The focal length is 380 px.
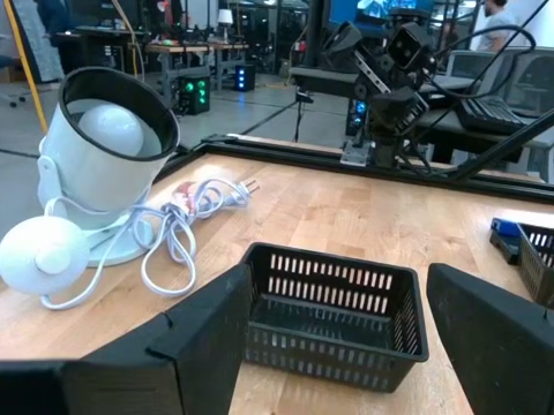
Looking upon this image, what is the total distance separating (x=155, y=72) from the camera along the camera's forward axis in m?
3.95

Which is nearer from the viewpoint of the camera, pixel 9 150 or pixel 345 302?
pixel 345 302

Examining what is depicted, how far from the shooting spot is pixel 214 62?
440.8 centimetres

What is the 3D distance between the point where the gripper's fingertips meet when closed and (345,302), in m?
0.25

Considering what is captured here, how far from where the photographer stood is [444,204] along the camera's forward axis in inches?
24.77

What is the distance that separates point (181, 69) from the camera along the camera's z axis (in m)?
4.04

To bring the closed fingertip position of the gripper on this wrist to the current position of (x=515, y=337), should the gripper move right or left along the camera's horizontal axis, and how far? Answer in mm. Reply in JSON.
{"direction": "right", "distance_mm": 26}

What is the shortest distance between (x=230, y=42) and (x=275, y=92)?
3.149ft

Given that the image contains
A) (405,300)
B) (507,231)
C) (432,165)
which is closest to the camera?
(405,300)

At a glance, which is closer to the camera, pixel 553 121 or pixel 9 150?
pixel 553 121

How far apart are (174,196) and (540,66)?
161.6 cm

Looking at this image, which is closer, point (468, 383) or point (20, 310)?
point (468, 383)

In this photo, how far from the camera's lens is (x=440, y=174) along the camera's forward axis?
708 millimetres

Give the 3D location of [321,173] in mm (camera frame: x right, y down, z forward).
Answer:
(91, -68, 745)

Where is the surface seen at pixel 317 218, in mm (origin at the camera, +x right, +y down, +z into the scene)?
(62, 16, 550)

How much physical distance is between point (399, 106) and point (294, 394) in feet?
1.33

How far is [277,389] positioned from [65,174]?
10.70 inches

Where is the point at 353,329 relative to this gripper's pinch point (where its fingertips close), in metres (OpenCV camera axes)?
(0.052, 0.090, 0.225)

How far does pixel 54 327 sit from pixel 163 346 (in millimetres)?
324

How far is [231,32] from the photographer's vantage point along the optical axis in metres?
4.45

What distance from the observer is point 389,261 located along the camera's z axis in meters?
0.45

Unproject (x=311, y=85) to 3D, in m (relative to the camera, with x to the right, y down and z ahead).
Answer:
(0.109, -0.380, 1.164)

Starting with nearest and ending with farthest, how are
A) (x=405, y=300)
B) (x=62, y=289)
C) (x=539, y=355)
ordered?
(x=539, y=355) → (x=405, y=300) → (x=62, y=289)

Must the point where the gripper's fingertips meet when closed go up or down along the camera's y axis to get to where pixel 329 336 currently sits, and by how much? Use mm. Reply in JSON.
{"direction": "down", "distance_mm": 93}

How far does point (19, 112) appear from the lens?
168.92 inches

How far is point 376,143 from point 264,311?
480mm

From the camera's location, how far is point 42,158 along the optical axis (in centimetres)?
36.4
